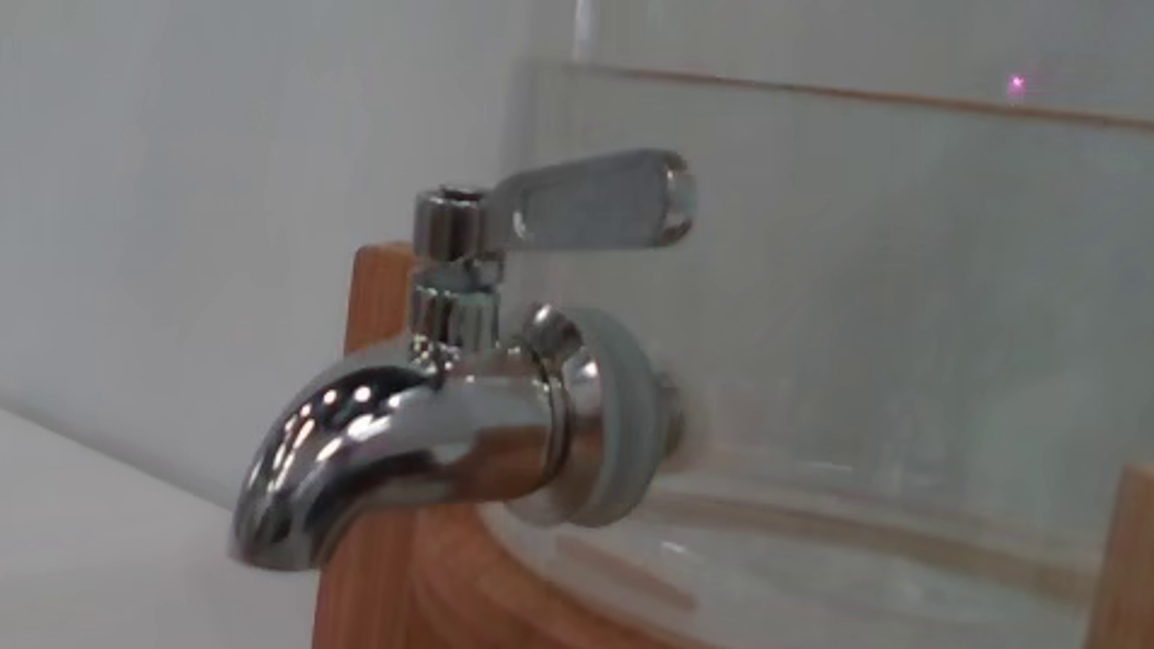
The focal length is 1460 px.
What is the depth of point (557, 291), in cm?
22.4
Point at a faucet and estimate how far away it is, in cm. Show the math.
Pixel: (555, 417)
Opposite edges: (436, 190), (483, 499)
Size in the image = √((483 − 436)² + (499 − 190)²) = 313 px
Actual size ≈ 4.4 cm
Distance = focal length × actual size ÷ size in the image = 1460 × 4.4 ÷ 313 = 20.5 cm
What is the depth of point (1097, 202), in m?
0.21
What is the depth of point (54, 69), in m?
0.61
